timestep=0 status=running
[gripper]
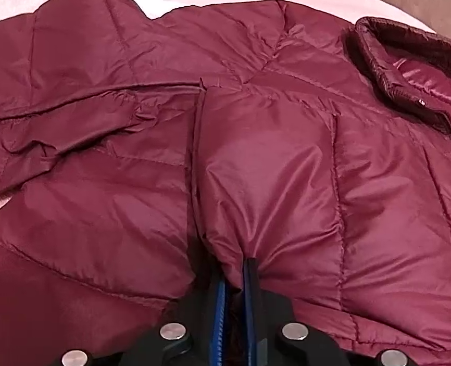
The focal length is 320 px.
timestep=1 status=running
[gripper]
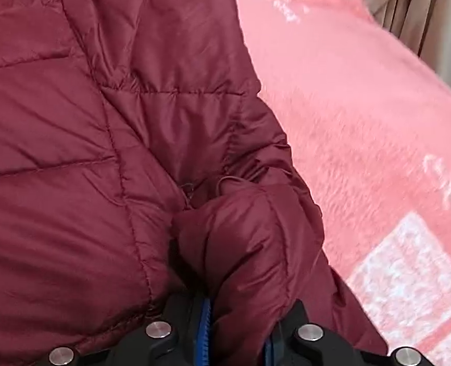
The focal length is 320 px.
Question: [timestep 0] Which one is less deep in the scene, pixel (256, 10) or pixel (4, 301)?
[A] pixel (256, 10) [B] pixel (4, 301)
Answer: [B] pixel (4, 301)

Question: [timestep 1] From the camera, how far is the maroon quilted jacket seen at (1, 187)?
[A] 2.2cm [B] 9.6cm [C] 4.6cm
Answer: [B] 9.6cm

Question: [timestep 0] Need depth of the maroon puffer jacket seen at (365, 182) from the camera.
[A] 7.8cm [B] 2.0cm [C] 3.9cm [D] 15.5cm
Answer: [D] 15.5cm

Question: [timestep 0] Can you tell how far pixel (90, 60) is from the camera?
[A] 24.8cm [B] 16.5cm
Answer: [B] 16.5cm

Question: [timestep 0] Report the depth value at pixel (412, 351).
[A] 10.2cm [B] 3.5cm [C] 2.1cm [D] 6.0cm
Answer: [A] 10.2cm

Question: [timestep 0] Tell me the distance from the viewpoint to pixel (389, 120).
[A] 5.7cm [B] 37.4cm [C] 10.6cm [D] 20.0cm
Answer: [D] 20.0cm

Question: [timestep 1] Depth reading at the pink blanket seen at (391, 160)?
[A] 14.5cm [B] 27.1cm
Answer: [B] 27.1cm

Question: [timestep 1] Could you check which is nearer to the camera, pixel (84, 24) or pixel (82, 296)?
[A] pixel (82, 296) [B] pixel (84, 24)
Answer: [A] pixel (82, 296)

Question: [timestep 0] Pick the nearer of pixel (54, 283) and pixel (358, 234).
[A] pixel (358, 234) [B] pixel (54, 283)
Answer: [B] pixel (54, 283)

